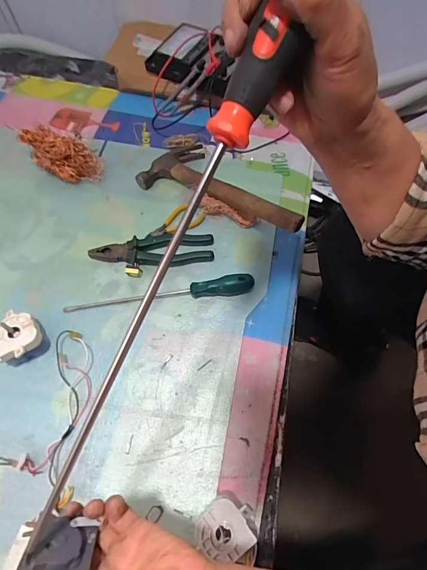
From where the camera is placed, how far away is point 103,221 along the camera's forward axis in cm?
59.3

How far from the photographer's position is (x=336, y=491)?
2.337ft

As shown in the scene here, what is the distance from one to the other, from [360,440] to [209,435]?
17.51 inches

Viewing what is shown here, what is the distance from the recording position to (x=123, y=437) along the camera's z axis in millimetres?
473

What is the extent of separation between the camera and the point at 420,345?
33.8 centimetres

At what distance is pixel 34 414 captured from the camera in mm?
485

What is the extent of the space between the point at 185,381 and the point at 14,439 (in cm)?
23.5

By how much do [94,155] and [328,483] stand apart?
0.77 meters

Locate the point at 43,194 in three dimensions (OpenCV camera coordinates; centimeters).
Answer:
(-29.4, -15.6, 62.0)

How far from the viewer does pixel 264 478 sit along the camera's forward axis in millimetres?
454

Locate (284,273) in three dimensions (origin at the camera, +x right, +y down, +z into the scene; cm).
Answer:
(11.3, -1.8, 56.9)

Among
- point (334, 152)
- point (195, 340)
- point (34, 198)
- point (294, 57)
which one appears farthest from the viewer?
point (34, 198)

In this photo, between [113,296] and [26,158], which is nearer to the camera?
[113,296]

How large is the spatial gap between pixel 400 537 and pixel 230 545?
0.43 meters

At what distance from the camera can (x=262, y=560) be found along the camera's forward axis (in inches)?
16.79

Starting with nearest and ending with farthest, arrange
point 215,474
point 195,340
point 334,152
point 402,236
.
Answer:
point 334,152
point 402,236
point 215,474
point 195,340

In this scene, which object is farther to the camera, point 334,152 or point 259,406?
point 259,406

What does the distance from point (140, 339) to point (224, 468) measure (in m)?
0.20

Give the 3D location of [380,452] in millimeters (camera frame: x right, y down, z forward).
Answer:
(342, 344, 737)

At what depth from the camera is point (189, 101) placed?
2.247 feet

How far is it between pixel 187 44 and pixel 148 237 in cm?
36.4

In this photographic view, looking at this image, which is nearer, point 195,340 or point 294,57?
point 294,57

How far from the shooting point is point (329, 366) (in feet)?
2.62
